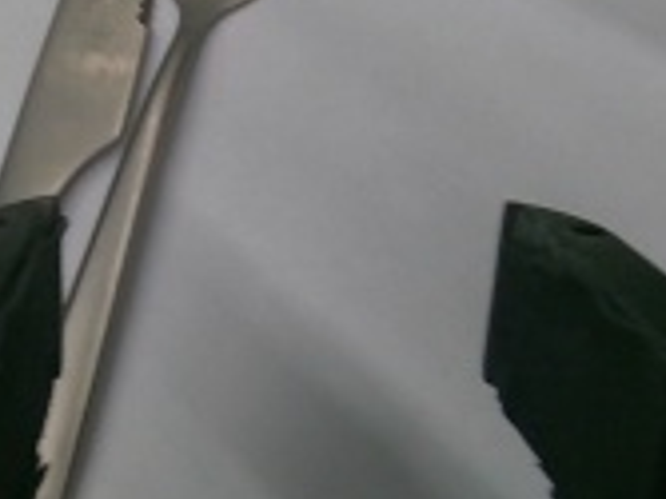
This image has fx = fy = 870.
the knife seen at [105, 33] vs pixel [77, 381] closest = pixel [77, 381]
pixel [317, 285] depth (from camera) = 14.8 centimeters
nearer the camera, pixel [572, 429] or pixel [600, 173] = pixel [572, 429]
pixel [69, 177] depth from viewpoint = 15.4 centimeters
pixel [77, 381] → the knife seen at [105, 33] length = 6.9 centimeters
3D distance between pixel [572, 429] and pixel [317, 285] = 6.7 centimeters
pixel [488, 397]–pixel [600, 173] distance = 4.3 centimeters
